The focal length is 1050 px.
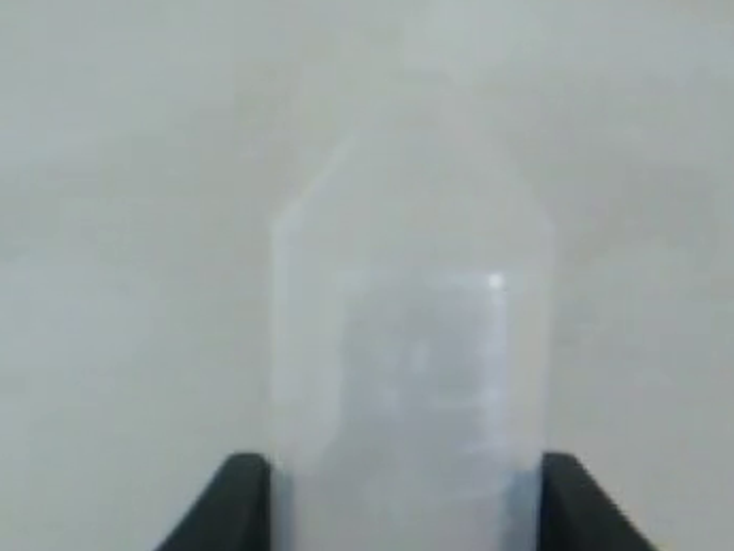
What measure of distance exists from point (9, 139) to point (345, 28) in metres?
0.045

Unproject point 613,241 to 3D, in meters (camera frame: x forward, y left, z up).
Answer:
(0.142, -0.034, 0.005)

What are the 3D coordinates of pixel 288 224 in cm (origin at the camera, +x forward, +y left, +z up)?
(14.0, 1.0, 0.7)

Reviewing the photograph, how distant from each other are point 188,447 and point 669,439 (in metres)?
0.071

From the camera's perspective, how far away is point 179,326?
0.147 m

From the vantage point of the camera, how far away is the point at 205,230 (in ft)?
0.463

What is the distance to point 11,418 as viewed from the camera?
0.502 ft

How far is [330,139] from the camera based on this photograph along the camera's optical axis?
0.445ft

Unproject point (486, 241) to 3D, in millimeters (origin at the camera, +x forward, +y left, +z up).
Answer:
(140, -16, 5)

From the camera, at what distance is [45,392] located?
15.2 cm

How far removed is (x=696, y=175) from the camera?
138 mm

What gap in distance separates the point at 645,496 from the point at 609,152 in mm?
55

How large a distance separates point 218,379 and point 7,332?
0.097ft

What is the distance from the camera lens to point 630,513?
16.0cm

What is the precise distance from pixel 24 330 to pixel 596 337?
80 millimetres

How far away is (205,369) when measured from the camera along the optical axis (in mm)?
150

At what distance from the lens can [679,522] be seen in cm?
16.0

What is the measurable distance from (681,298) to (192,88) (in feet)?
0.238
